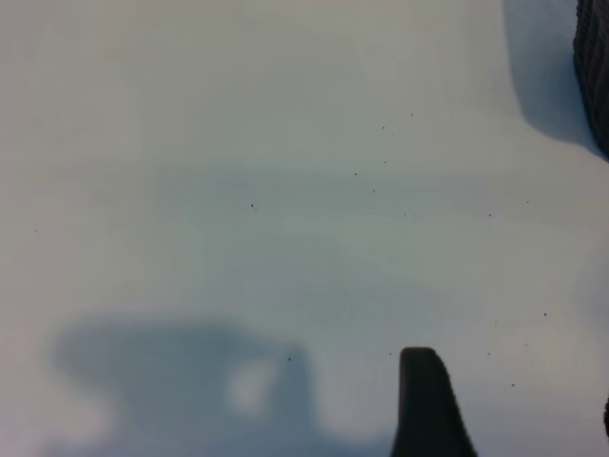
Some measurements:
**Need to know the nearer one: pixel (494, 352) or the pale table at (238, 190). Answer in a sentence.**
Pixel (494, 352) is nearer.

